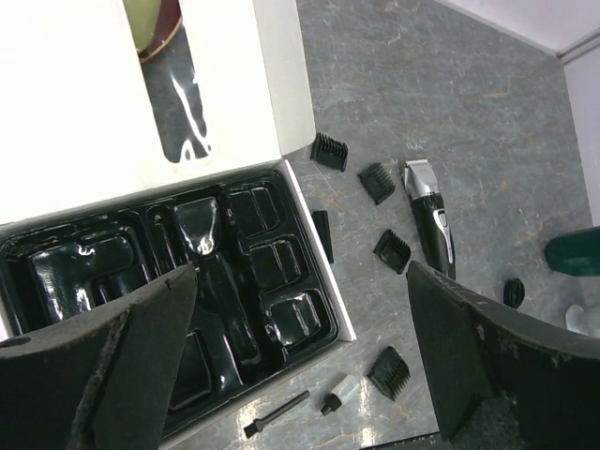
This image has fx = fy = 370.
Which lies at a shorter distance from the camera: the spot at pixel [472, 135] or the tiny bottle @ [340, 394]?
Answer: the tiny bottle @ [340, 394]
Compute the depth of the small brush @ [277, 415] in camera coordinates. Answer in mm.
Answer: 390 mm
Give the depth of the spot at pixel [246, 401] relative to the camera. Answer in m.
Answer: 0.328 m
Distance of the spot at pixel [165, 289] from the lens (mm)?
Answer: 117 mm
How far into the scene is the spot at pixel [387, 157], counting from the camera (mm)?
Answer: 533 mm
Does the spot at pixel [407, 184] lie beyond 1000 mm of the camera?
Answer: no
